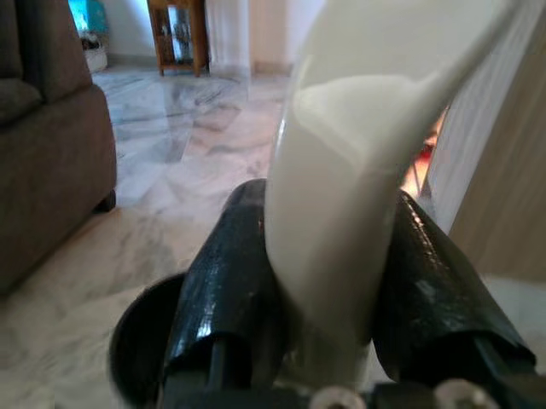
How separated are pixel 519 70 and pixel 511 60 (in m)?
0.051

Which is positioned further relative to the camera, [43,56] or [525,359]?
[43,56]

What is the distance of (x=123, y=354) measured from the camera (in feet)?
1.809

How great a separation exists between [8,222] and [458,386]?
3.363 ft

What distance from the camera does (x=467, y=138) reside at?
3.207 ft

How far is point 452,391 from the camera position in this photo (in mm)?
71

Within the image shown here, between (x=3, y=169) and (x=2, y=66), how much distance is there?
0.823 feet

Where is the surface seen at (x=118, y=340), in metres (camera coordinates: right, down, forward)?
(-0.249, 0.225, 0.547)

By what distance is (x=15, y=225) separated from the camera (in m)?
0.854

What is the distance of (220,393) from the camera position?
0.082 meters

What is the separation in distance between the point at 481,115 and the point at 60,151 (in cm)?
112.9

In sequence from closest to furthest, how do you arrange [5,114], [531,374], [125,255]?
[531,374] < [5,114] < [125,255]

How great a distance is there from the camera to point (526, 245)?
0.957 m

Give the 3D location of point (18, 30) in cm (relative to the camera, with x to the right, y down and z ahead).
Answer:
(-62.7, -41.3, 84.8)

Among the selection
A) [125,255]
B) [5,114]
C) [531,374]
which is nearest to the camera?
[531,374]

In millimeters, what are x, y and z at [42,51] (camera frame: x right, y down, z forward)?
(-596, -378, 885)

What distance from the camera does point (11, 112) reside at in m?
0.816

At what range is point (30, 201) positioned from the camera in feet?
2.882

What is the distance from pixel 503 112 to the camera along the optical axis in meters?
0.801

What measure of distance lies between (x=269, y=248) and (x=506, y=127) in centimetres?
94.1

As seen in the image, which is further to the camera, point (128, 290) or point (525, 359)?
point (128, 290)

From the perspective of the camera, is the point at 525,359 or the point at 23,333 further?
the point at 23,333

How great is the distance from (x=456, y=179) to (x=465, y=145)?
10.0cm
